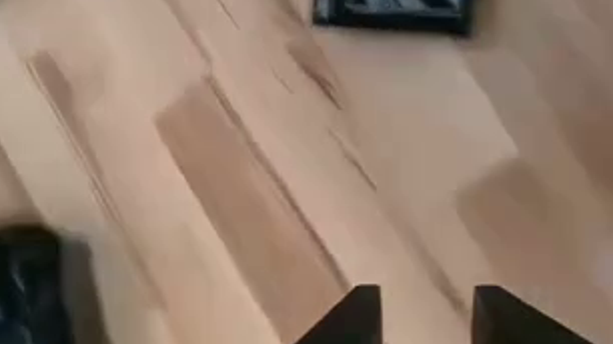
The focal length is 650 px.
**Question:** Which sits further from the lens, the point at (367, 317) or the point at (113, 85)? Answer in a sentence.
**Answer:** The point at (113, 85) is the farther one.

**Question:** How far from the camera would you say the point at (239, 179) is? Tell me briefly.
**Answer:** 281 mm.

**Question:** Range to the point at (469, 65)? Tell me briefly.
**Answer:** Looks like 231 mm.

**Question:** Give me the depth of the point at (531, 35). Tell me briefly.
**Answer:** 219 mm, roughly.

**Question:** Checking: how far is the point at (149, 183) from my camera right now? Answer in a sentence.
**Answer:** It's 303 mm away.

